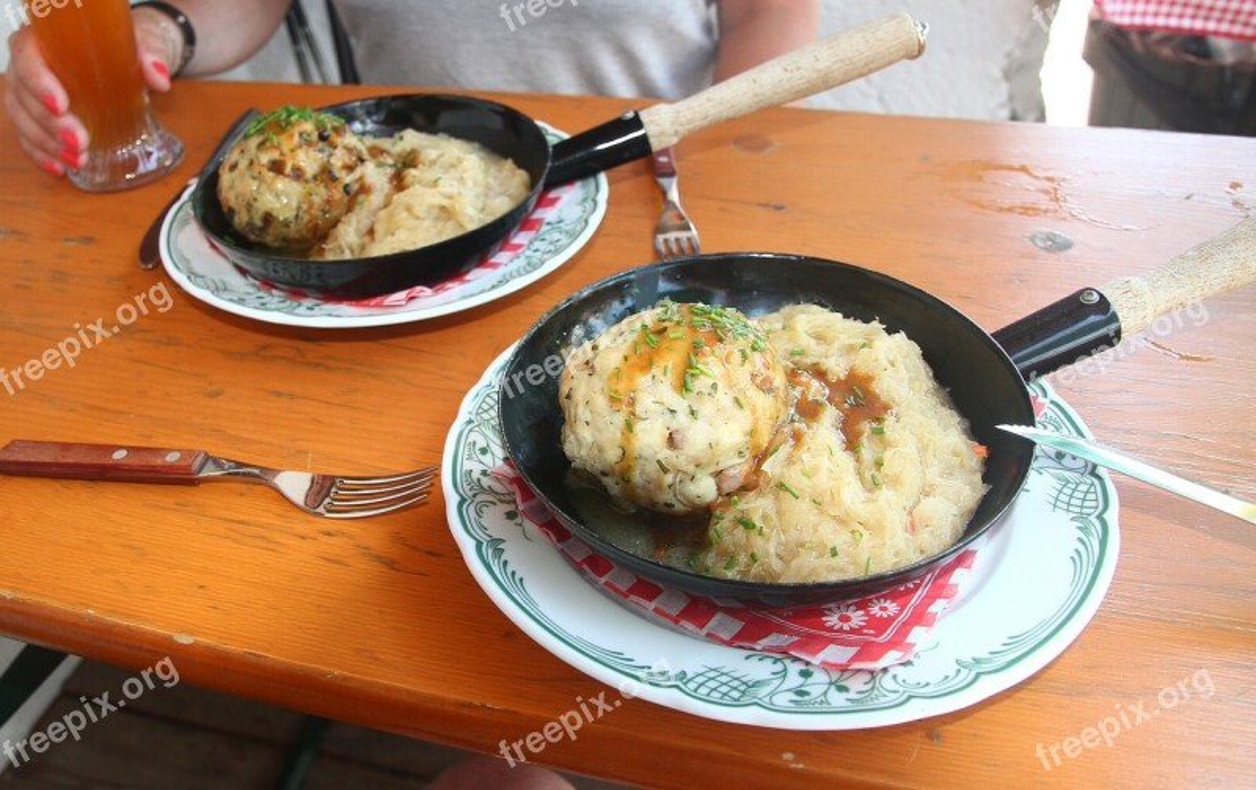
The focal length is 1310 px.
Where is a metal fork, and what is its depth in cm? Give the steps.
Location: (672, 214)
Edge pixels: (661, 149), (679, 256)
Span in the image = √((679 - 661)² + (256 - 149)²) = 109 px
Real span ≈ 6.5 cm
Depth = focal length × real span / span in the image = 1310 × 6.5 / 109 = 78.1 cm
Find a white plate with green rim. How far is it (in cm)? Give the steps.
Location: (776, 688)
Edge pixels: (474, 575), (1096, 608)
Span in the image = √((1096 - 474)² + (608 - 575)²) = 623 px
Real span ≈ 23.7 cm
Depth = focal length × real span / span in the image = 1310 × 23.7 / 623 = 49.8 cm
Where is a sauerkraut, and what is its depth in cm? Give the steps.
Location: (834, 462)
Edge pixels: (652, 547), (953, 409)
Span in the image = √((953 - 652)² + (547 - 409)²) = 331 px
Real span ≈ 13.6 cm
Depth = focal length × real span / span in the image = 1310 × 13.6 / 331 = 53.8 cm
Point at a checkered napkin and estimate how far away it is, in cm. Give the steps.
Location: (771, 627)
Edge pixels: (493, 471), (922, 636)
Span in the image = √((922 - 493)² + (636 - 471)²) = 460 px
Real span ≈ 17.6 cm
Depth = focal length × real span / span in the image = 1310 × 17.6 / 460 = 50.1 cm
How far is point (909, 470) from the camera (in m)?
0.54
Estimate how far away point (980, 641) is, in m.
0.49
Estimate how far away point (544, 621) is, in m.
0.50
